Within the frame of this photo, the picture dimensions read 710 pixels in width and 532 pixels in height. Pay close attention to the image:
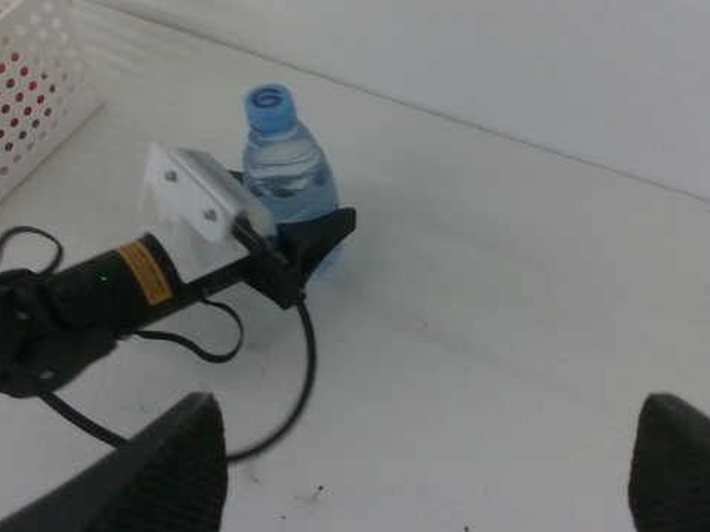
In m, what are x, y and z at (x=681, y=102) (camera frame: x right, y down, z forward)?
(0.260, -0.130, 0.525)

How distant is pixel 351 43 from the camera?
64.3 cm

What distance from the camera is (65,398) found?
0.505m

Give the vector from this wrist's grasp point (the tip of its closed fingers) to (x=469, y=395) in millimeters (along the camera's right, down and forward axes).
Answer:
(74, 65, 380)

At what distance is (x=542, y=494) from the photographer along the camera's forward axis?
17.96 inches

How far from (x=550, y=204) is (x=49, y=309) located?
417 millimetres

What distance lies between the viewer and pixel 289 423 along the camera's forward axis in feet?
1.603

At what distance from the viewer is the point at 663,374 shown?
0.504 meters

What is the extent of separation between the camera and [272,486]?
1.523 feet

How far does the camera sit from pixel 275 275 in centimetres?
44.0

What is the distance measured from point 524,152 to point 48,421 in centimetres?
46.5

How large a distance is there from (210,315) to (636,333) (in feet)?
1.116

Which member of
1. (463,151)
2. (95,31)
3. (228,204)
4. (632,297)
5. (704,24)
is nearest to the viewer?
(228,204)

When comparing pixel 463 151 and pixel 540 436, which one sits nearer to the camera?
pixel 540 436

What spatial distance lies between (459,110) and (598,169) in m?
0.143

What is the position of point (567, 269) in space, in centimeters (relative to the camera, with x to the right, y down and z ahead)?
(18.0, 0.3, 56.0)

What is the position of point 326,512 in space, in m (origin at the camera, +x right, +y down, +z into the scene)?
(-0.019, 0.167, 0.454)

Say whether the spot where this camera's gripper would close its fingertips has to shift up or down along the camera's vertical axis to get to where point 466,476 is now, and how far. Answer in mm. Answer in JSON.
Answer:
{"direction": "down", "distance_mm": 115}

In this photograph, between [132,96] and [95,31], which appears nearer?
[132,96]

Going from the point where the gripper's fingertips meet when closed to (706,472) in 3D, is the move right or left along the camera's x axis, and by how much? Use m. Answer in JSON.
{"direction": "right", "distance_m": 0.036}

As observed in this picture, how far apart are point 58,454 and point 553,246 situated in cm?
42.0

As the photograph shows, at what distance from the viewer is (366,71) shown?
66.4cm

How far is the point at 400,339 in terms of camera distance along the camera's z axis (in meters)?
0.527

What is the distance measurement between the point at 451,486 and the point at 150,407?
0.226 m

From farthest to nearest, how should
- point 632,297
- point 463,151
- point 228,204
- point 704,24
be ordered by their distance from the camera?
point 463,151 > point 632,297 > point 704,24 > point 228,204

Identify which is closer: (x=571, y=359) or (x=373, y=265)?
(x=571, y=359)

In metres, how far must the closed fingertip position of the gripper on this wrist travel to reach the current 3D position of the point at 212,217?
0.313
